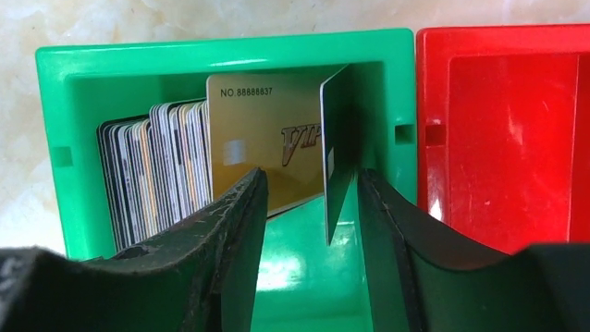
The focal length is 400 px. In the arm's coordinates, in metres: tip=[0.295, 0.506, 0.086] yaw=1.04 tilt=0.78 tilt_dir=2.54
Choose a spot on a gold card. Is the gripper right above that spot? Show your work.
Gold card: at (264, 105)
Going straight down, the gripper lands at: (311, 171)
Gap right in the image: about -0.017 m
Gap up in the image: about 0.027 m
Image right, in the arm's axes = (cos(yaw), sin(yaw)) = (cos(1.04), sin(1.04)) = (0.506, 0.862)
Image up, in the arm's axes = (-sin(yaw), cos(yaw)) = (-0.862, 0.506)
Move = gap right * image right + gap up * image up = -0.017 * (0.506, 0.862) + 0.027 * (-0.862, 0.506) = (-0.032, -0.001) m
New position = tip + move = (0.295, 0.506) + (-0.032, -0.001) = (0.263, 0.505) m
Length of the move = sqrt((-0.032)^2 + (-0.001)^2) = 0.032 m
Lined up (within 0.02 m)? 0.032 >= 0.02, so no
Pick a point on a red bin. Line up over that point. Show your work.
Red bin: at (567, 109)
Going straight down, the gripper lands at: (311, 171)
Gap right in the image: about 0.140 m
Gap up in the image: about 0.022 m
Image right, in the arm's axes = (cos(yaw), sin(yaw)) = (cos(1.04), sin(1.04)) = (0.506, 0.862)
Image up, in the arm's axes = (-sin(yaw), cos(yaw)) = (-0.862, 0.506)
Move = gap right * image right + gap up * image up = 0.140 * (0.506, 0.862) + 0.022 * (-0.862, 0.506) = (0.052, 0.132) m
New position = tip + move = (0.295, 0.506) + (0.052, 0.132) = (0.347, 0.638) m
Length of the move = sqrt(0.052^2 + 0.132^2) = 0.142 m
Lined up already (within 0.02 m)? 0.142 >= 0.02, so no
